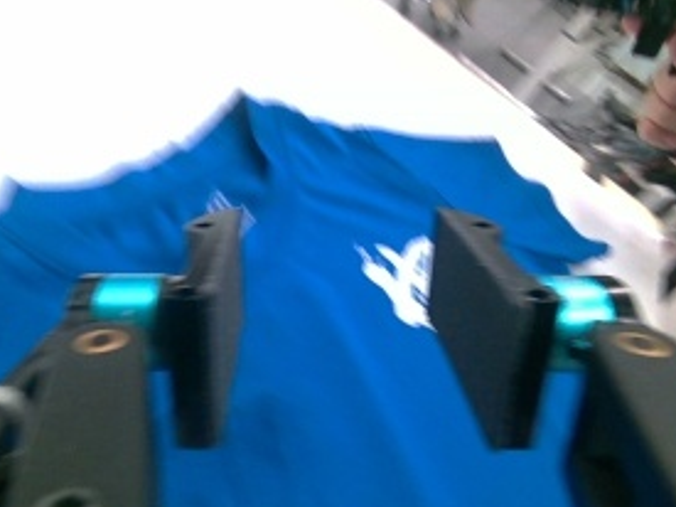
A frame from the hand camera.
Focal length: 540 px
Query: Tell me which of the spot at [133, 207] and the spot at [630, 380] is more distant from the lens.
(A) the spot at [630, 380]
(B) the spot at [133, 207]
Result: (B) the spot at [133, 207]
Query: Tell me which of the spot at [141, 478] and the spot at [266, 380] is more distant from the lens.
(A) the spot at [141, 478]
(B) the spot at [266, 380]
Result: (B) the spot at [266, 380]
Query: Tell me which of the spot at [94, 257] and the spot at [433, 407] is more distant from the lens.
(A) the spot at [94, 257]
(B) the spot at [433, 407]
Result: (B) the spot at [433, 407]
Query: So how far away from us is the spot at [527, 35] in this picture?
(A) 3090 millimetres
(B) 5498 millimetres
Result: (A) 3090 millimetres
